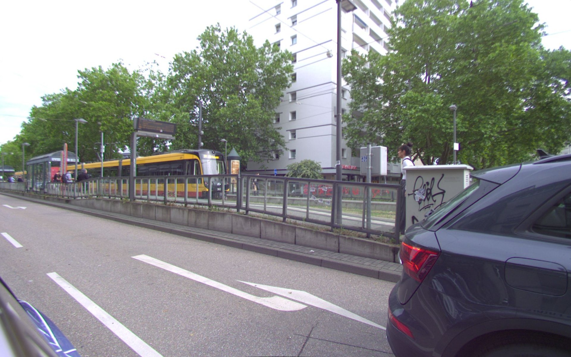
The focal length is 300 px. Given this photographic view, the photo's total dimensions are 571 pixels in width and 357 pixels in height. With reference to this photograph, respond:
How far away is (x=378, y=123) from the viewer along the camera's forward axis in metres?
36.1

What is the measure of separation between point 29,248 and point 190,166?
13.0 m

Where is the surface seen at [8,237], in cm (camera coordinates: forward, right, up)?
(801, -736, -158)

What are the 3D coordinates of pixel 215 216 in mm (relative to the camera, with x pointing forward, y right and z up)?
(7676, -1709, -977)

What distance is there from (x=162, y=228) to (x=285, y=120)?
37.5 meters

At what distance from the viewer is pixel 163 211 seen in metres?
9.54

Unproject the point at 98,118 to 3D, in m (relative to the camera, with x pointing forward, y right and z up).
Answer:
(40.51, -24.94, 7.80)

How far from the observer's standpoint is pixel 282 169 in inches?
1766

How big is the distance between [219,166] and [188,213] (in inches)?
504

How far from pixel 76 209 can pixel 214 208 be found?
10.1 metres

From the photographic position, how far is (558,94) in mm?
25031

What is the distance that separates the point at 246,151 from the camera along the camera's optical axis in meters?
37.4

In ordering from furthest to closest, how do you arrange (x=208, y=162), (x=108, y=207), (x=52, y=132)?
(x=52, y=132)
(x=208, y=162)
(x=108, y=207)

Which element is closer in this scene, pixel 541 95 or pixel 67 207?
pixel 67 207

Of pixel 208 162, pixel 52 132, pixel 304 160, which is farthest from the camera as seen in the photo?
pixel 52 132

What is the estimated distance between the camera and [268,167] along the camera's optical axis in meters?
46.9

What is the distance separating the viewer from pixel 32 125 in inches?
2313

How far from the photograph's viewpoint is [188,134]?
3967 cm

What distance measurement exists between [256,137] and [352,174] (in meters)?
14.4

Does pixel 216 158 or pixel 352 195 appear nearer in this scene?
pixel 352 195

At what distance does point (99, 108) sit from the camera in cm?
3753

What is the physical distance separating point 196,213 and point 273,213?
2.80 m

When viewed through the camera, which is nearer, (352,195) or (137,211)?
(137,211)
